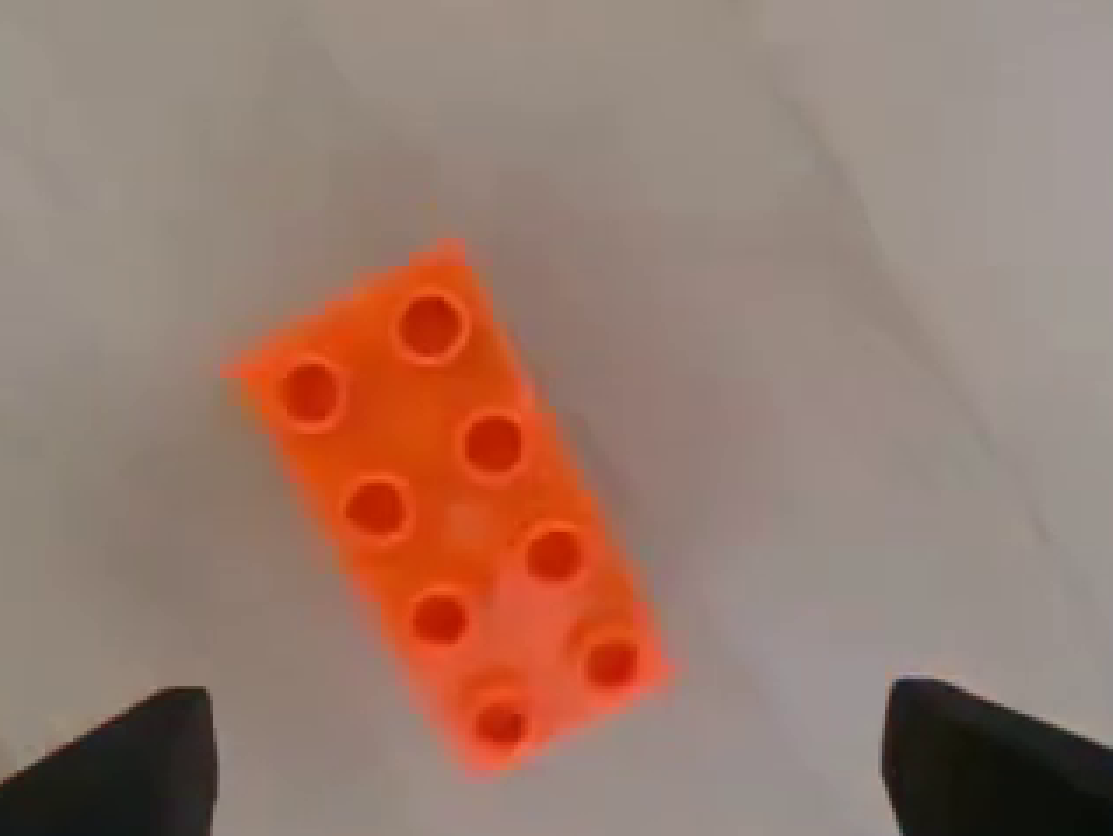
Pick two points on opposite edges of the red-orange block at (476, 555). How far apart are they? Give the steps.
Actual size ≈ 5.6 cm
Edges: (341, 300), (569, 729)
Apparent size = √((569 - 341)² + (729 - 300)²) = 486 px
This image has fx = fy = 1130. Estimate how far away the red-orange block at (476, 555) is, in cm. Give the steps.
Distance from the camera = focal length × actual size / apparent size = 1130 × 5.6 / 486 = 13.0 cm
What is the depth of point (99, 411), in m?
0.154
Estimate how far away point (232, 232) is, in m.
0.151
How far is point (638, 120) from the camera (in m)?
0.151
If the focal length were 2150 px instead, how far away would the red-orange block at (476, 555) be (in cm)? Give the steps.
Distance from the camera = focal length × actual size / apparent size = 2150 × 5.6 / 486 = 24.8 cm
